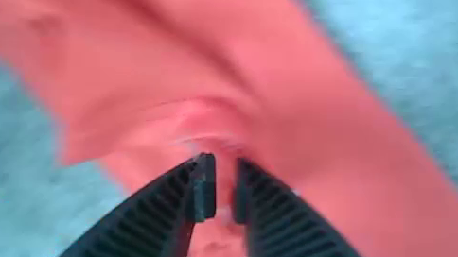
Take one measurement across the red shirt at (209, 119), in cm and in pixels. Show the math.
Physical span ≈ 10.4 cm
Endpoints: (128, 188), (318, 28)
Apparent span = √((318 − 128)² + (188 − 28)²) = 248 px
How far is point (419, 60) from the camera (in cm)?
17.1
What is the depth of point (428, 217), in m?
0.198
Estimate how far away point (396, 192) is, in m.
0.193
